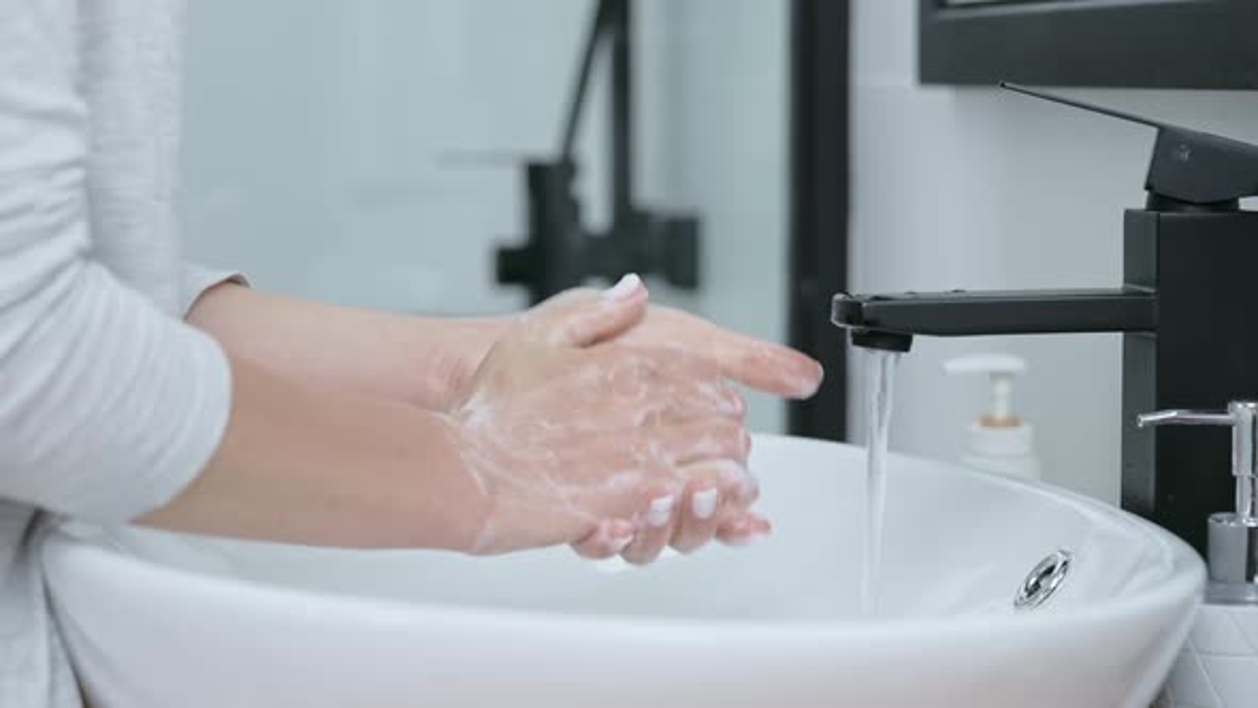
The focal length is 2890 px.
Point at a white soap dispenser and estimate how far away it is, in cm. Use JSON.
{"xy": [1001, 421], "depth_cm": 159.6}
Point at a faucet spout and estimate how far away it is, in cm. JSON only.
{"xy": [994, 314], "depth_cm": 131.7}
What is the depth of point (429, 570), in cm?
148.7
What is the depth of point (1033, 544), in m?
1.402
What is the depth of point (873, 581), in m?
1.427
